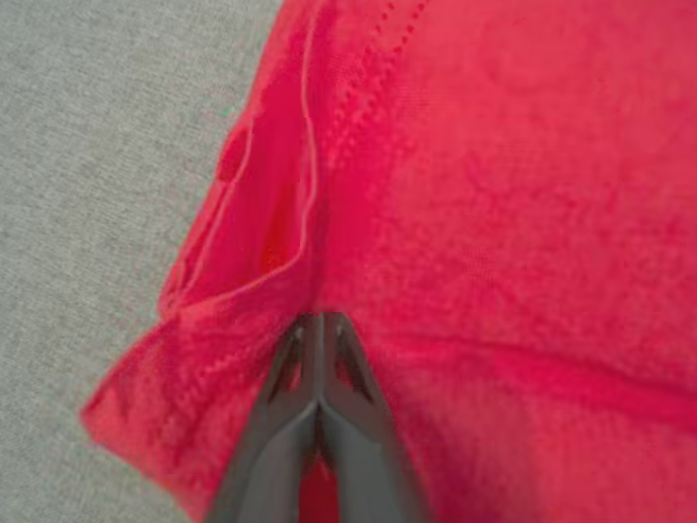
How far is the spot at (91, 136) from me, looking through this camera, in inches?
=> About 5.9 inches.
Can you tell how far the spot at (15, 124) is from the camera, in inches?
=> About 6.1 inches.
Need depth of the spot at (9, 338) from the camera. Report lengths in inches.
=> The camera is 5.5 inches from the spot at (9, 338).
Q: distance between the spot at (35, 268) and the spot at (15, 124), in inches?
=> Best guess: 2.0 inches.
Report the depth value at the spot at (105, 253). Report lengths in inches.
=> Roughly 5.5 inches from the viewpoint.
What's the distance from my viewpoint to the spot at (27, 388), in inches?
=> 5.3 inches from the camera.
